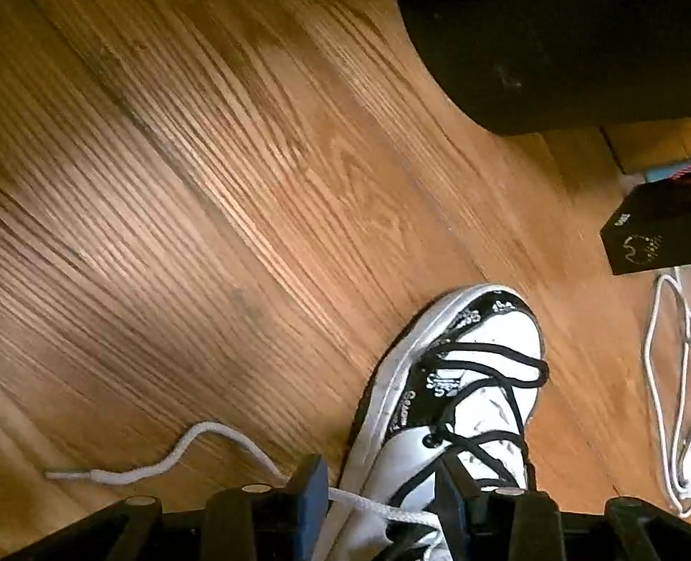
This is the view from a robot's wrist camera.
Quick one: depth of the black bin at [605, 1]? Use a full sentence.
From where the picture was taken, the black bin at [605, 1] is about 0.241 meters away.
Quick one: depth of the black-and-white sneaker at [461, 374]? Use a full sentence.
From where the picture was taken, the black-and-white sneaker at [461, 374] is about 0.245 meters away.
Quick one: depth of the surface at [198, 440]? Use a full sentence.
From where the picture was taken, the surface at [198, 440] is about 0.219 meters away.
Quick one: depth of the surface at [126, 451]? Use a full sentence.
From where the picture was taken, the surface at [126, 451] is about 0.198 meters away.
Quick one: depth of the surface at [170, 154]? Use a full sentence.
From where the picture was taken, the surface at [170, 154] is about 0.231 meters away.
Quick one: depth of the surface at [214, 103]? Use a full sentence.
From where the picture was taken, the surface at [214, 103] is about 0.248 meters away.
